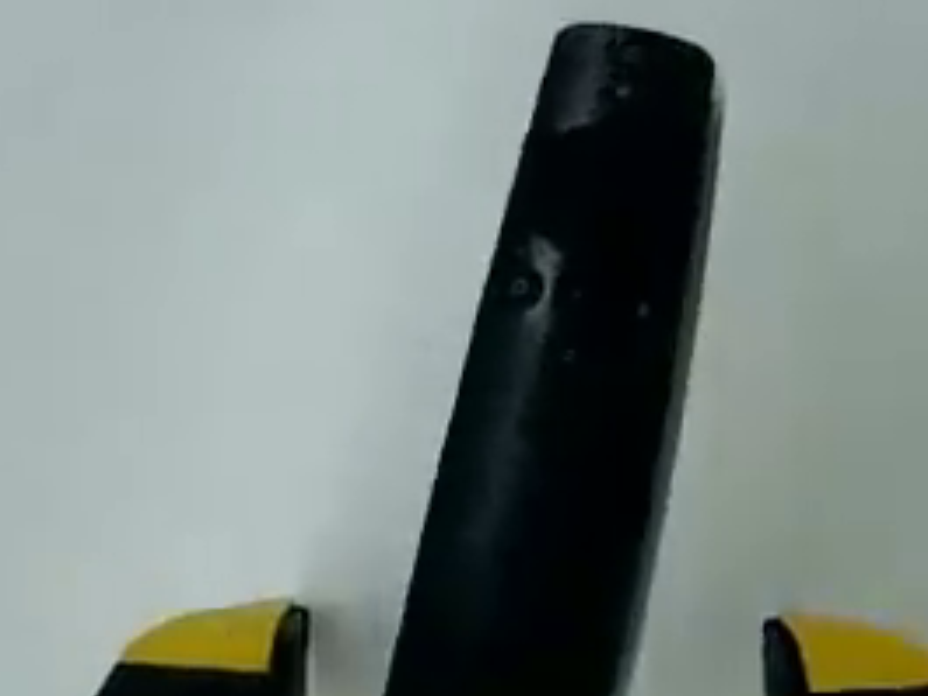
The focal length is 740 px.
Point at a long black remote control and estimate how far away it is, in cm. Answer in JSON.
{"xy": [530, 564], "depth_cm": 12.0}
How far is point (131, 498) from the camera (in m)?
0.131
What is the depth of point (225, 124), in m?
0.166
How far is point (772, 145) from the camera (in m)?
0.169
